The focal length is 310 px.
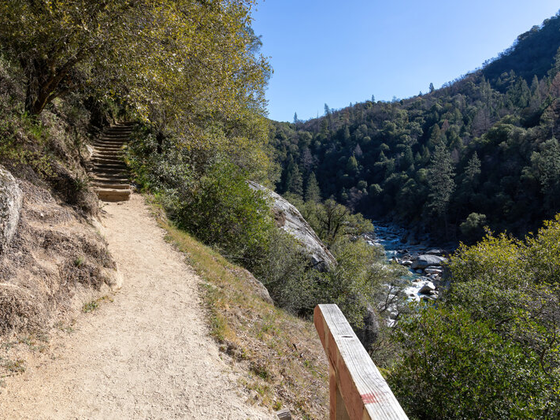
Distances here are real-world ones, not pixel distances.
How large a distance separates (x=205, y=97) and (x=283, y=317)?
7.02 meters

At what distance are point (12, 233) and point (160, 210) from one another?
7854 mm

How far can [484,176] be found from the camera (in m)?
61.6

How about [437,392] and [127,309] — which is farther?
[437,392]

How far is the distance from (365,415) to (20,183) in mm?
6632

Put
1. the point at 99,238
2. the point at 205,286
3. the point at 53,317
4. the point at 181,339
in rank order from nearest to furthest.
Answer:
the point at 53,317 → the point at 181,339 → the point at 99,238 → the point at 205,286

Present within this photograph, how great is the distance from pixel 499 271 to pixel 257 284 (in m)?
9.61

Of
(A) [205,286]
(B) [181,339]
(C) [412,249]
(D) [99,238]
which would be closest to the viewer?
(B) [181,339]

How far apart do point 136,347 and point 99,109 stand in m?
16.3

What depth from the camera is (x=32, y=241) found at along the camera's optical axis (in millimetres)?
4713

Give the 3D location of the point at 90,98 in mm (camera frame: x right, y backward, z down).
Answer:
(-10349, -16697, -6107)

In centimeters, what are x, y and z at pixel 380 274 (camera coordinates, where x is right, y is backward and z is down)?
(787, -2517, 512)

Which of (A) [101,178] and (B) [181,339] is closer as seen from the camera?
(B) [181,339]

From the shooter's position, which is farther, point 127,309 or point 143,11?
point 143,11

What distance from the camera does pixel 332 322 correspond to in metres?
1.71

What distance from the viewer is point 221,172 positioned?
1322cm

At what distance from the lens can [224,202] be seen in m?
12.2

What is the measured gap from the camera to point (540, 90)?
7893 centimetres

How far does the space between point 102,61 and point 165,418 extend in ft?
23.0

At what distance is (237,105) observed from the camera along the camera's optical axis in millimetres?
10939

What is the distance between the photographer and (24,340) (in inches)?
148

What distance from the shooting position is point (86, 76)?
31.8ft

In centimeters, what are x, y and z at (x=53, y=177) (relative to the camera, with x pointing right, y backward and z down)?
(-495, -664, -70)
